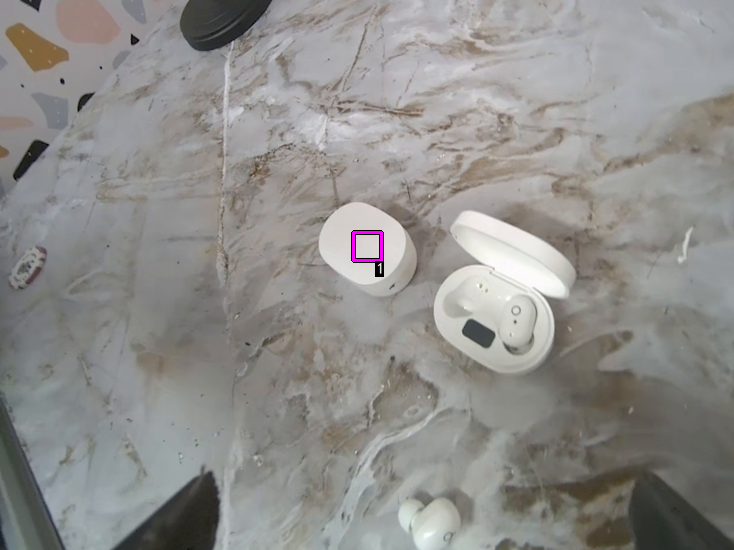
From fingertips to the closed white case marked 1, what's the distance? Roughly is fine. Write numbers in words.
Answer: Six inches
